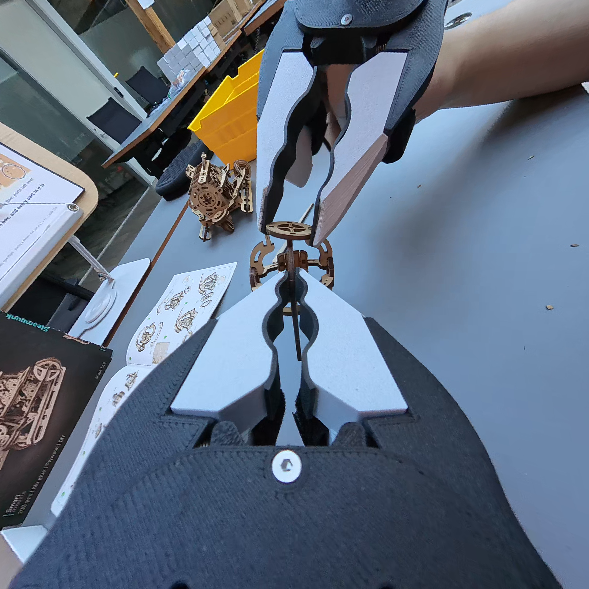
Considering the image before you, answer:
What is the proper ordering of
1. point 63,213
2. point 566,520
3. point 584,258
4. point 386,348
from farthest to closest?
point 63,213, point 584,258, point 566,520, point 386,348

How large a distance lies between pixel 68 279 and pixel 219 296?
4.282 feet

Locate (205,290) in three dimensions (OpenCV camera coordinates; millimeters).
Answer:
(-120, -5, 333)

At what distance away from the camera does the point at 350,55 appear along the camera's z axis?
0.465 feet

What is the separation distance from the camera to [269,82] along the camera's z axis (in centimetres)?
14.5

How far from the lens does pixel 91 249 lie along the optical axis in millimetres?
4011

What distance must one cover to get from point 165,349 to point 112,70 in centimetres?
610.5

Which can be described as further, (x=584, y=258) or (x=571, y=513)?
(x=584, y=258)

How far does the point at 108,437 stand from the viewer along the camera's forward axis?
59mm

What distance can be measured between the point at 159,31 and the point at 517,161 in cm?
508.4

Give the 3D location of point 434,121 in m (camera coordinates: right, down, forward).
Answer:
(0.162, -0.200, 0.285)

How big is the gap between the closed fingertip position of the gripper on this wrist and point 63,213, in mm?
408

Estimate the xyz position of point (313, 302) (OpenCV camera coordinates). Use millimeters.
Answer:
(8, 3, 105)

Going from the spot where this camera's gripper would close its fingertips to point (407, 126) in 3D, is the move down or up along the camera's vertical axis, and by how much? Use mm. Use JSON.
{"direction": "up", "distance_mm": 82}

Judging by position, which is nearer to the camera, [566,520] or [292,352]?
[566,520]

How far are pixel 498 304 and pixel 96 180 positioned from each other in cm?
522.8

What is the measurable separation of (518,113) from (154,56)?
22.891 ft

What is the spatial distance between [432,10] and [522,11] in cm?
13.9

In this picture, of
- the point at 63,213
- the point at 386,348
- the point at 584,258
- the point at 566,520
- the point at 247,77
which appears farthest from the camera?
the point at 247,77

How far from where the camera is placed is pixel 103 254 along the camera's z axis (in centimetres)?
361.2

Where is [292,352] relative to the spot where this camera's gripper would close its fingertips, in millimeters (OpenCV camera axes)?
(-1, 65, 66)

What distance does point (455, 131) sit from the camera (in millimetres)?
261

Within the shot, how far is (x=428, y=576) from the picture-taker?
38 mm

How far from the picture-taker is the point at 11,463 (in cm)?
27.0

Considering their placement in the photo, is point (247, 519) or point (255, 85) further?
point (255, 85)

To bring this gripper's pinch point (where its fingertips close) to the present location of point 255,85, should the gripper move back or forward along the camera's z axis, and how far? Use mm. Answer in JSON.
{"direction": "forward", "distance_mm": 214}

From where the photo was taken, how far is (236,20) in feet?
10.907
